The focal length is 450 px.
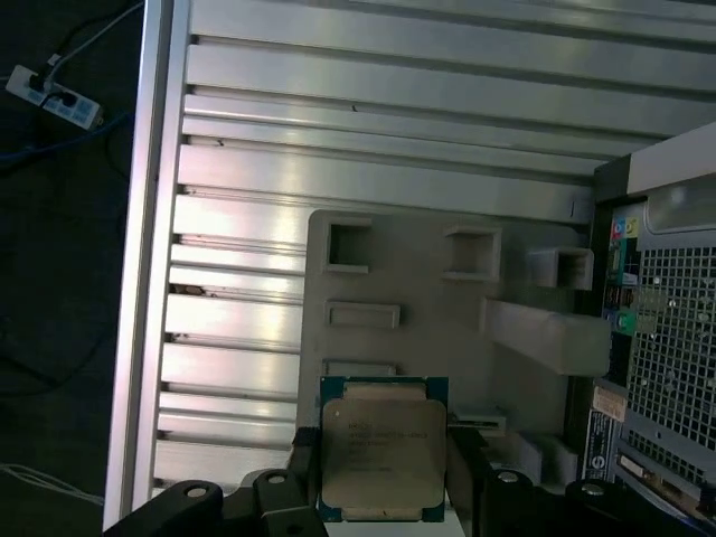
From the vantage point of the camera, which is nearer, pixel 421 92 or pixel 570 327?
pixel 570 327

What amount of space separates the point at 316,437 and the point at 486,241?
0.22m

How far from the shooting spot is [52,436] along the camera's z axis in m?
1.17

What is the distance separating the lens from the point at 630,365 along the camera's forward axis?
30.7 cm

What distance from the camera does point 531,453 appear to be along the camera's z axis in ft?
1.08

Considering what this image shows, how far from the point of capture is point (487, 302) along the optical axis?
13.61 inches

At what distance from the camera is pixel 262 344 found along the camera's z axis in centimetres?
35.5

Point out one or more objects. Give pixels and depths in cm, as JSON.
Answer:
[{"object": "cpu", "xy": [383, 446], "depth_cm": 15.1}, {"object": "grey holder tray", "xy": [425, 291], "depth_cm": 35.2}]

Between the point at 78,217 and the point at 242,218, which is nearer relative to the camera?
the point at 242,218

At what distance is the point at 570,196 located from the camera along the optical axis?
14.17 inches

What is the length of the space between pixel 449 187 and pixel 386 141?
6.2 cm

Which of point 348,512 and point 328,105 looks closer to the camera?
point 348,512

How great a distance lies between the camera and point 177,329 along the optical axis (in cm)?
35.4

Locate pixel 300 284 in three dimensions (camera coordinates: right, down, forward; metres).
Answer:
(-0.044, 0.008, 0.354)

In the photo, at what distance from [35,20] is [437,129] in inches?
51.56

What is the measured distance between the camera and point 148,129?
347 millimetres

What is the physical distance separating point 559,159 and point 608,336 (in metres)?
0.19

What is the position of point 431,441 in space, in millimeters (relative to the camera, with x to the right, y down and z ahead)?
(26, 57, 152)
